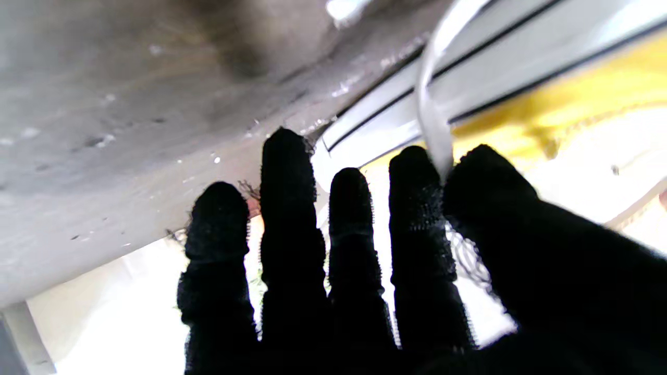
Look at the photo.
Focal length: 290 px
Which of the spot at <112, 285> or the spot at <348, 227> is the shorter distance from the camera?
The spot at <348, 227>
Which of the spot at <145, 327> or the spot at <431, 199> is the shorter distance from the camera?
The spot at <431, 199>
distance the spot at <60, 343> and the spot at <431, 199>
23.5 inches
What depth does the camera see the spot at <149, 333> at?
17.5 inches
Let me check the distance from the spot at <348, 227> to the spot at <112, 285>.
19.5 inches
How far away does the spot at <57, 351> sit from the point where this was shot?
16.6 inches
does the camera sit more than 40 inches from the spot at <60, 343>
No
